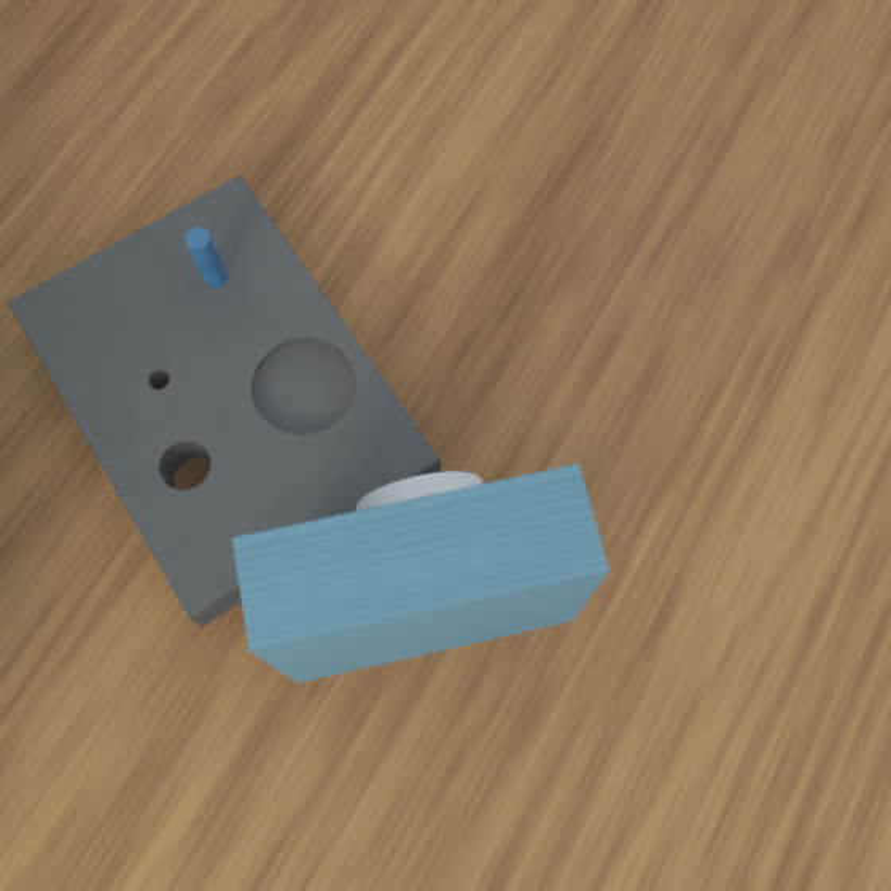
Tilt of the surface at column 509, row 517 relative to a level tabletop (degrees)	0 deg
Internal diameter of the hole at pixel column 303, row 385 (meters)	0.03 m
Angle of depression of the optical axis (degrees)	71 deg
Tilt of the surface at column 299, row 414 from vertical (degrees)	90 deg
